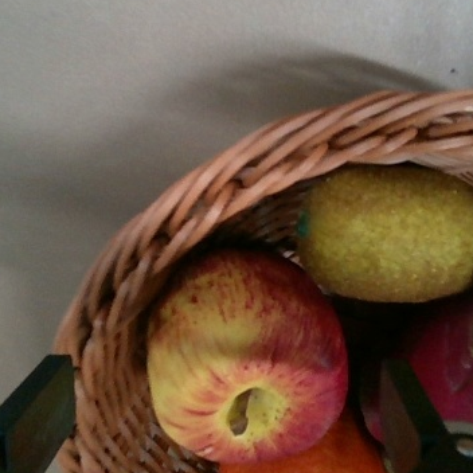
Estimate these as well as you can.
Operator: I need the width of the apple at (x=246, y=348). In centimetres, please. Roughly is fine. Number only.
Robot: 6
Operator: What is the depth value of the apple at (x=246, y=348) in centimetres? Roughly is fine. Number only.
Robot: 15
